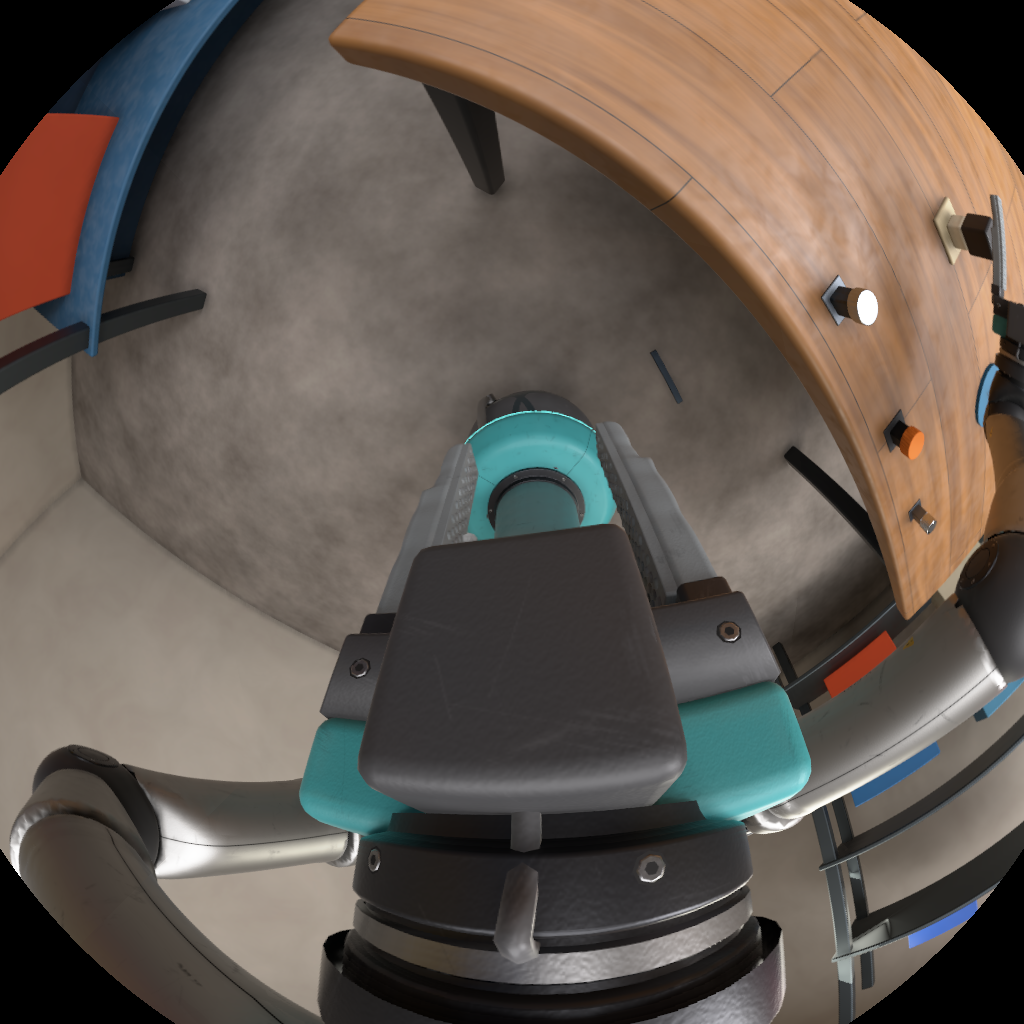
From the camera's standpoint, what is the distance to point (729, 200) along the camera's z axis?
17.4 cm

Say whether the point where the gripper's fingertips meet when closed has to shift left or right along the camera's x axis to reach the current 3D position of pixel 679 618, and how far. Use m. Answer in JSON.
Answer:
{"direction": "right", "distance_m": 0.019}

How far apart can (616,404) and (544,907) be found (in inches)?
42.49

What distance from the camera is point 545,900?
0.067 ft

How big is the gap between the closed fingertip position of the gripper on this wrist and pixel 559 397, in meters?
0.712

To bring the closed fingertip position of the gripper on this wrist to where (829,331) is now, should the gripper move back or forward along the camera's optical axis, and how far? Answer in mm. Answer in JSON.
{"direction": "forward", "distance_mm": 54}

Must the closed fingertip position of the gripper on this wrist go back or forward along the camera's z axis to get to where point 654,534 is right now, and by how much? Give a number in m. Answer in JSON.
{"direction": "back", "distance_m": 0.073}

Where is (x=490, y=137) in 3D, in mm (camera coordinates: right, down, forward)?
(-34, -596, 371)

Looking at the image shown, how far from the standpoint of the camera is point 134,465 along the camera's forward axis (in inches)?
43.46

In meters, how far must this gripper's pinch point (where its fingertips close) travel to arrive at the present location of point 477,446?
0.533

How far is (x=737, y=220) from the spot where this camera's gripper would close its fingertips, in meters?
0.254

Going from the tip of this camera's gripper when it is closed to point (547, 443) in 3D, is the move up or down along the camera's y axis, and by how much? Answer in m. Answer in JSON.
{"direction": "up", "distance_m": 0.094}

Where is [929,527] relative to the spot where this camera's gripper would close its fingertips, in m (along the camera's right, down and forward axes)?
(0.602, 0.052, 0.122)

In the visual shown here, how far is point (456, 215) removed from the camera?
2.320 feet

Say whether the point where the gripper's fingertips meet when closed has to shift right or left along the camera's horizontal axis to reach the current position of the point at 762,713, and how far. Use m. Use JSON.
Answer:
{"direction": "right", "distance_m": 0.026}

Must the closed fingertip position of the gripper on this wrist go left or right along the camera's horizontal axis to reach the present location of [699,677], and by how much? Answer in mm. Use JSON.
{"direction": "right", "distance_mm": 19}

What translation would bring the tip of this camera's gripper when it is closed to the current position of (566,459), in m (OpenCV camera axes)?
(0.089, -0.067, 0.501)

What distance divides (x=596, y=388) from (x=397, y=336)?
56.9cm

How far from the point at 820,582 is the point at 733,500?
0.957 m

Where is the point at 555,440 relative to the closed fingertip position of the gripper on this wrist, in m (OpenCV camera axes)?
(0.067, -0.099, 0.485)
